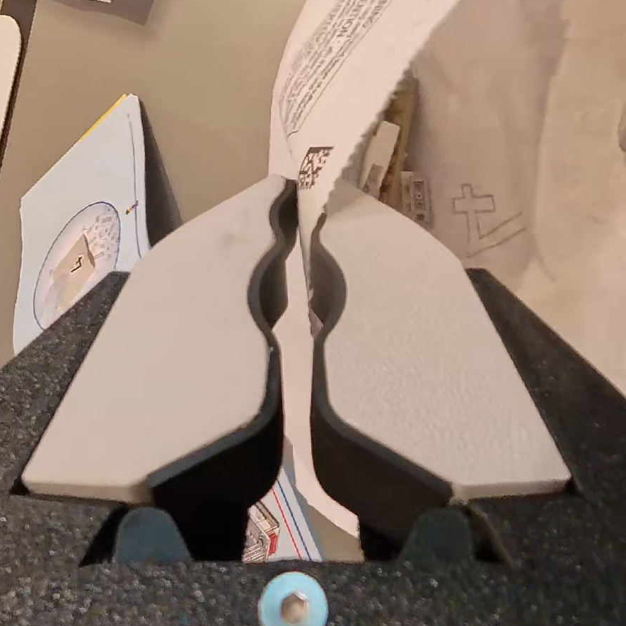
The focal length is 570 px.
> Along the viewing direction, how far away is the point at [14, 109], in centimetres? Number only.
41.9
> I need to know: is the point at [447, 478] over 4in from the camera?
nope
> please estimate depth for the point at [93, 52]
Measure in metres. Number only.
0.376
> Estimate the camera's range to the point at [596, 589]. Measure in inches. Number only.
2.4
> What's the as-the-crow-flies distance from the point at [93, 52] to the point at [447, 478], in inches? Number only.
16.1
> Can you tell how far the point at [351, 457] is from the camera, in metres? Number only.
0.073
